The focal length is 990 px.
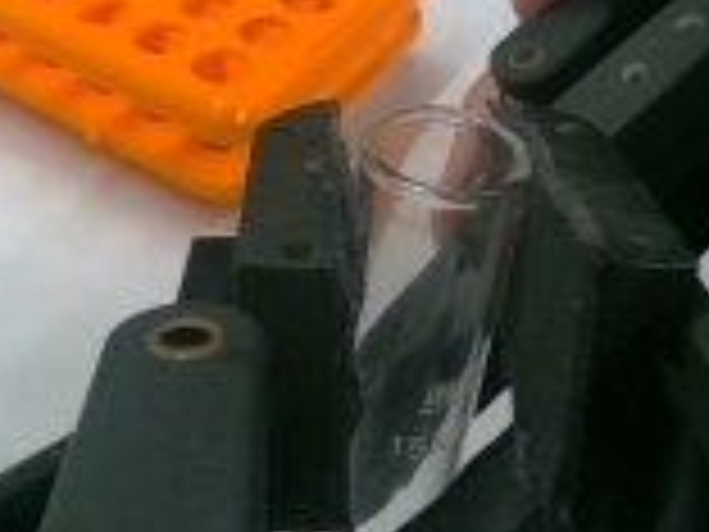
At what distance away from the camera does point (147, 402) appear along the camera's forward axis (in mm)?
68

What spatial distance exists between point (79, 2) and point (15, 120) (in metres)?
0.054

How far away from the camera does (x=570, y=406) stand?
0.272ft

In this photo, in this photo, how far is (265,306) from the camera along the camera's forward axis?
0.081m

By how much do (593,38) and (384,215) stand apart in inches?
2.37

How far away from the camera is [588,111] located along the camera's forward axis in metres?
0.129

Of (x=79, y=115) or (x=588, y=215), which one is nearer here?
(x=588, y=215)

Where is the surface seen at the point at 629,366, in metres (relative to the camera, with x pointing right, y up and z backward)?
(0.022, -0.008, -0.081)

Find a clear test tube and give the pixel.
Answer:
(438, 311)

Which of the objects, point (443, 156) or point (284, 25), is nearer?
point (443, 156)

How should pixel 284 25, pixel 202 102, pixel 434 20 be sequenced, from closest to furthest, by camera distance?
pixel 202 102
pixel 284 25
pixel 434 20

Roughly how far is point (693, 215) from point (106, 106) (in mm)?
202

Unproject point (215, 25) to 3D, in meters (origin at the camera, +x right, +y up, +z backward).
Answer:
(-0.042, 0.073, -0.289)

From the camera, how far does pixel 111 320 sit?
0.273 meters

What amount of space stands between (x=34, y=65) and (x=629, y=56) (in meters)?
0.230

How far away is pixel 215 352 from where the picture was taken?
73mm

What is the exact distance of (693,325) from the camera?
7.8 cm

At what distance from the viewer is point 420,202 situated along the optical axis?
0.300 ft
